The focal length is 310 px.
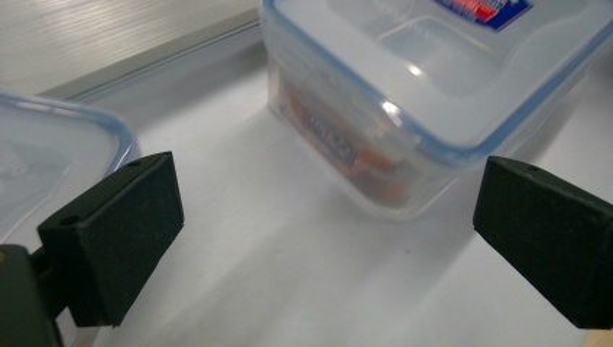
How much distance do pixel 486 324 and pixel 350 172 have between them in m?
0.094

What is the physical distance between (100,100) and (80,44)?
40 mm

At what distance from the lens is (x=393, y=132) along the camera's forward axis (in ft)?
0.387

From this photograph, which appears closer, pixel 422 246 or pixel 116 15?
pixel 422 246

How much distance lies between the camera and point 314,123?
0.165 meters

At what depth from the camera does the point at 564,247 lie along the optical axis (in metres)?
0.065

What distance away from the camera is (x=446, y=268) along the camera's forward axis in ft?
0.505

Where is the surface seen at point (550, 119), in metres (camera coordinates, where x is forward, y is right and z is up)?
(0.225, 0.176, 0.040)

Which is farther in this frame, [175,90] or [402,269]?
[175,90]

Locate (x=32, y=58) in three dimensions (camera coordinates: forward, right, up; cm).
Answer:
(17.9, -15.8, 6.6)

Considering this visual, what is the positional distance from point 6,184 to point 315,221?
15.1 cm

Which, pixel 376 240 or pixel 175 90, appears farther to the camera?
pixel 175 90

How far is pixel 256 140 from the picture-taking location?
0.182m

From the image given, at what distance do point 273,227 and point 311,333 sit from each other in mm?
50

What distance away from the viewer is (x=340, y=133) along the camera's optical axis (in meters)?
0.151

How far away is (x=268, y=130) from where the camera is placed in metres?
0.188

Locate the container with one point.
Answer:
[425, 93]

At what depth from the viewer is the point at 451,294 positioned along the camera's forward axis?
5.80 inches
